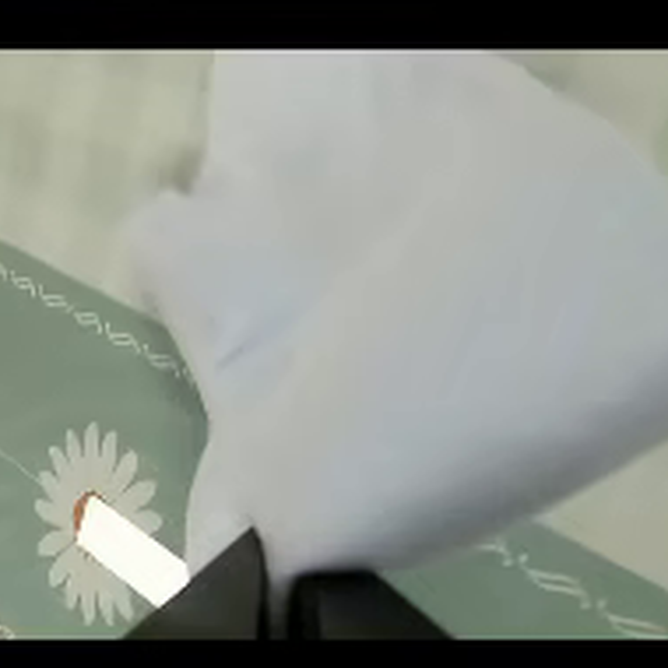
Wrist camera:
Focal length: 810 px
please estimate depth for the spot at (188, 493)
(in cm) 46.1 cm
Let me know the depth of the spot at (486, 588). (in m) 0.349 m
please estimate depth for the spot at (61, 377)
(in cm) 53.0 cm
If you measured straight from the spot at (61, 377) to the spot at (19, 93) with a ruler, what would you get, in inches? 7.8 in
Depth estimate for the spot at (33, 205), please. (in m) 0.546 m
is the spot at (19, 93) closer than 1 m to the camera yes
